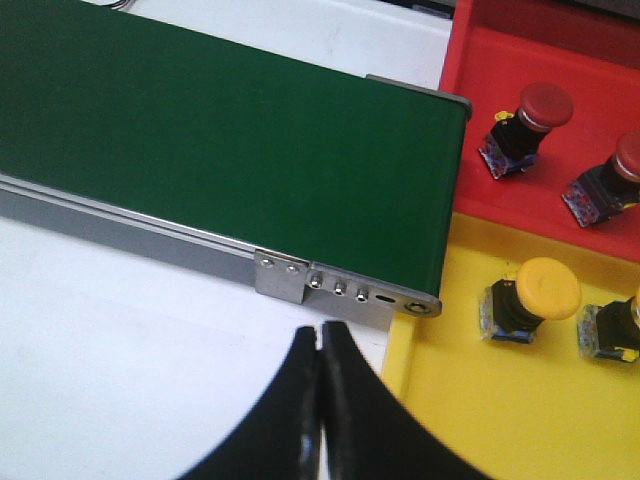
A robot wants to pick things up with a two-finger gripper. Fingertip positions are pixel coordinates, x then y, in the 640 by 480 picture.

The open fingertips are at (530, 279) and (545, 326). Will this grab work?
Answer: No

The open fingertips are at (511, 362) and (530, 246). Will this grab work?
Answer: Yes

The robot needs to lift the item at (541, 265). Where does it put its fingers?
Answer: [[494, 265], [562, 343]]

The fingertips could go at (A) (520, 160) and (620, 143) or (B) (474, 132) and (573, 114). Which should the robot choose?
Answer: B

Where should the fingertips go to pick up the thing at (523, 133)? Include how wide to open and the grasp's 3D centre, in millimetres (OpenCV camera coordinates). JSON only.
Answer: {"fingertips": [[494, 107], [565, 148]], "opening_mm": 59, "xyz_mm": [160, -76, 372]}

